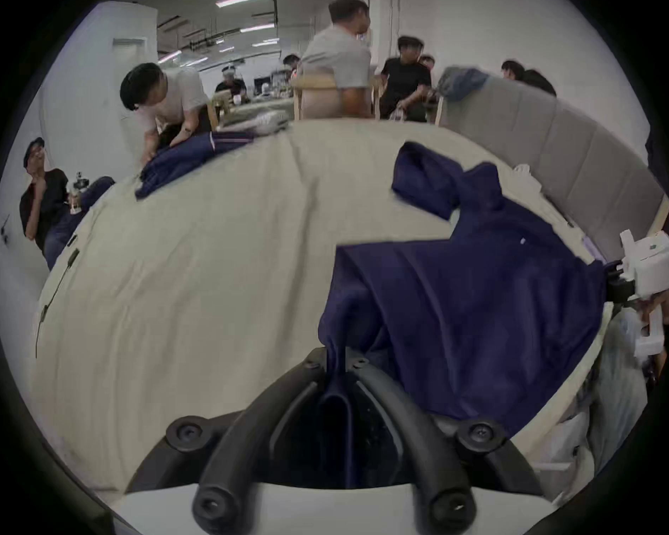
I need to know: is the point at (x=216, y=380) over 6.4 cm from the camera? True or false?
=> True.
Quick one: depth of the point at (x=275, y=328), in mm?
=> Estimated at 160 mm.
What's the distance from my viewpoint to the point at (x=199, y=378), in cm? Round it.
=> Approximately 13 cm.
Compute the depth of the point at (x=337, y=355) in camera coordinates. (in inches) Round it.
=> 4 in.
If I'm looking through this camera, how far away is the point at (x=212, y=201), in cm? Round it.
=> Estimated at 29 cm.
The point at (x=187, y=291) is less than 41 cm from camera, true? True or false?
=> True.
